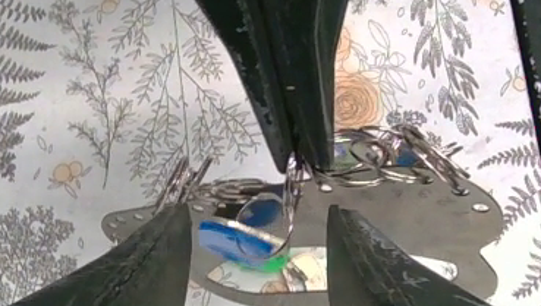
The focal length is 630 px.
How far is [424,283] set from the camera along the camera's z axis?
0.317 ft

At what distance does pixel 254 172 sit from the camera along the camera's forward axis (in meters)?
0.352

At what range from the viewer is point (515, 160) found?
35.8 centimetres

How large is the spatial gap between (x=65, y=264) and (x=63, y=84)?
104 mm

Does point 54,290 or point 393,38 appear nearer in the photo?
point 54,290

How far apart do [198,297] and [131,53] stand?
147mm

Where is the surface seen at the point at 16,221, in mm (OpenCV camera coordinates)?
(-138, 37, 341)

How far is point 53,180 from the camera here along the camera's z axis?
34.7cm

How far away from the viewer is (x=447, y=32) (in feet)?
1.242

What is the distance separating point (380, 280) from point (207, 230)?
3.65 inches

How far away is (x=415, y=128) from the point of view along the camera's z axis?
1.185ft

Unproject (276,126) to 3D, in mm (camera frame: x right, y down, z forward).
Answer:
(1, -6, 151)

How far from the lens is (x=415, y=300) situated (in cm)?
8.9

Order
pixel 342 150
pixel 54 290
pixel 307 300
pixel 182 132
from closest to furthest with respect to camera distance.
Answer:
1. pixel 54 290
2. pixel 342 150
3. pixel 307 300
4. pixel 182 132

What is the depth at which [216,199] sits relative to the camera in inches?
7.19

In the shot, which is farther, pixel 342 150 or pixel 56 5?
pixel 56 5

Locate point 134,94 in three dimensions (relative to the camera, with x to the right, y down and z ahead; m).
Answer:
(-0.079, -0.034, 0.363)

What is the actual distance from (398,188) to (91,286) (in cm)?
9.4

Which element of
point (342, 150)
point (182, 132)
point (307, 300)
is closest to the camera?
point (342, 150)

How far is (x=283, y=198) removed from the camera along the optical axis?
17.1 cm

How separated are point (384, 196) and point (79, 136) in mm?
233

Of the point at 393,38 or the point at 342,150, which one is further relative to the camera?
the point at 393,38

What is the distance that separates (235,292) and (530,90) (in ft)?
0.686
